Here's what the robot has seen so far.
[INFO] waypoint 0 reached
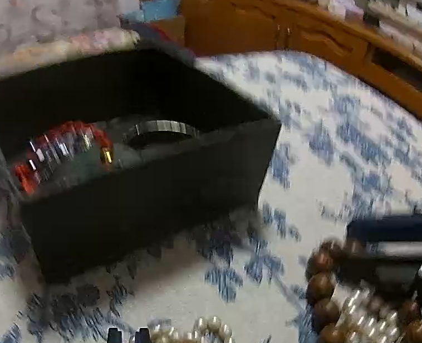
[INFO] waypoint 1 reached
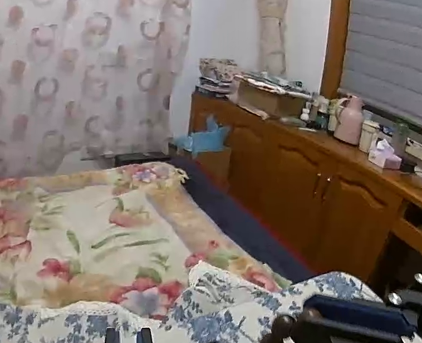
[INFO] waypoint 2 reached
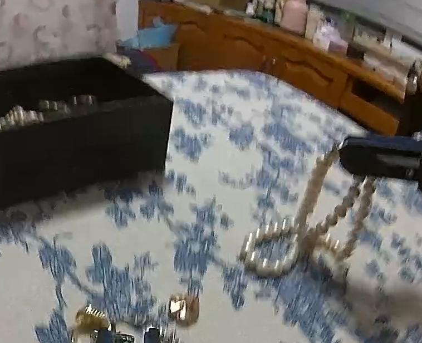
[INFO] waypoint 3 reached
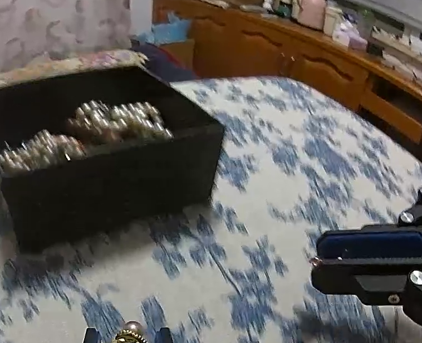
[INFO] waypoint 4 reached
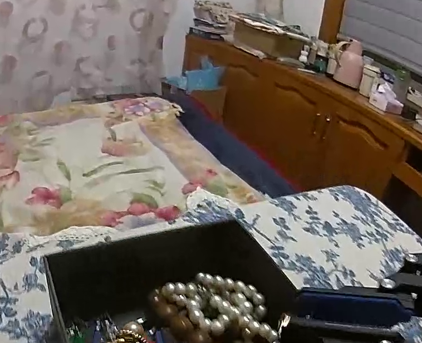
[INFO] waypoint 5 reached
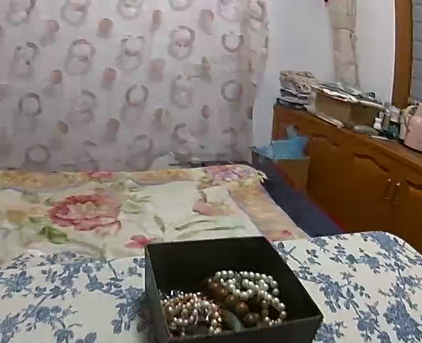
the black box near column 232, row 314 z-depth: 28.1 cm
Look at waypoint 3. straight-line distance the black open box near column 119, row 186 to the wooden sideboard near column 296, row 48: 148.2 cm
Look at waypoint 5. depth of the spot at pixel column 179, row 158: 228.2 cm
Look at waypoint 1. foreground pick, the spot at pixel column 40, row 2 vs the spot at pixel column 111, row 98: the spot at pixel column 40, row 2
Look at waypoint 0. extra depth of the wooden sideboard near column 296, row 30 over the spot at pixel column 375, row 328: 125.9 cm
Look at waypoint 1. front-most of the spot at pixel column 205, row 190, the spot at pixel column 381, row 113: the spot at pixel column 205, row 190
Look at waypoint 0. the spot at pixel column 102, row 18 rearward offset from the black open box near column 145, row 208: 181.6 cm
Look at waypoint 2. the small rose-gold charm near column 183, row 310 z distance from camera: 15.3 cm
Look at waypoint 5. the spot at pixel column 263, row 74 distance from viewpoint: 233.2 cm
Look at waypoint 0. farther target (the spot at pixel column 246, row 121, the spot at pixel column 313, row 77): the spot at pixel column 313, row 77
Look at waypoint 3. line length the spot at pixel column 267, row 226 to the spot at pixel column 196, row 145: 7.4 cm
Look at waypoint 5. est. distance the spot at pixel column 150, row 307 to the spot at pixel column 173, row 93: 195.0 cm
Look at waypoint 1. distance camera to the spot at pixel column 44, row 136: 182.8 cm
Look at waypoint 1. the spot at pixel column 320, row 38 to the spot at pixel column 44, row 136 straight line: 173.7 cm
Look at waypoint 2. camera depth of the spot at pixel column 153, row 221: 20.3 cm
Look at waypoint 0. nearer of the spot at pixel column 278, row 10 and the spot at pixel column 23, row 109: the spot at pixel column 23, row 109
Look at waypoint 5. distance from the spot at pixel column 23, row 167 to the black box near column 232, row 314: 201.5 cm
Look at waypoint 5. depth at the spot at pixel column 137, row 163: 219.4 cm
